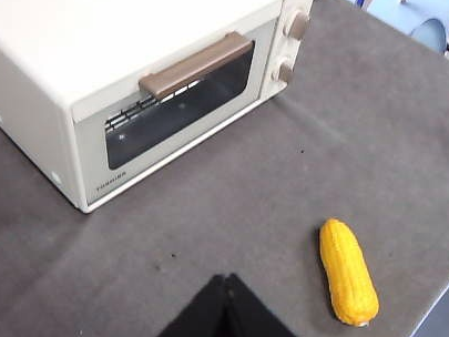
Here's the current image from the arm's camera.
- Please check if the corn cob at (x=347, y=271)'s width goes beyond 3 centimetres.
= Yes.
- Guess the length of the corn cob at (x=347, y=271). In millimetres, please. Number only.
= 131
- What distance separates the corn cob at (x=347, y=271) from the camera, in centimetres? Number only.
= 55.4
